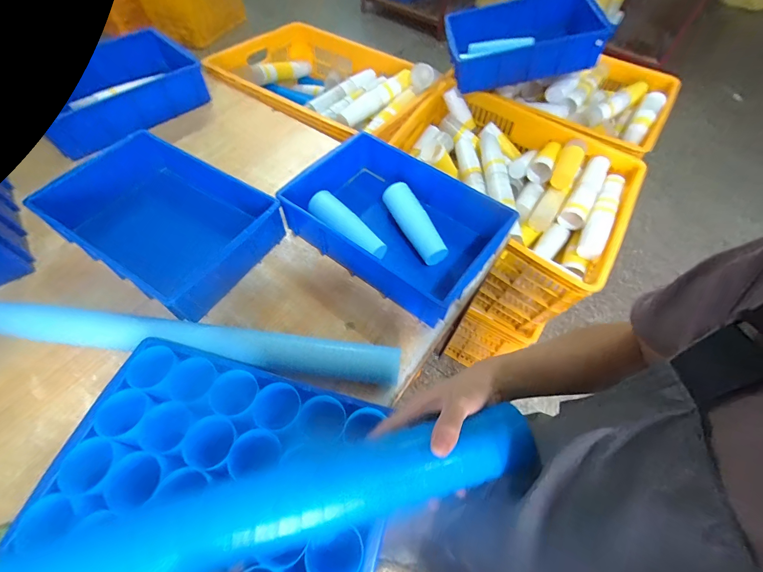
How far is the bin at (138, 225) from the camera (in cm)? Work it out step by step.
Endpoints: (23, 202), (284, 234)
Actual size ≈ 52.7 cm
Size in pixels = √((284 − 23)² + (234 − 202)²) = 263 px
Focal length ≈ 340 px
Depth = focal length × actual size / size in pixels = 340 × 52.7 / 263 = 68.1 cm
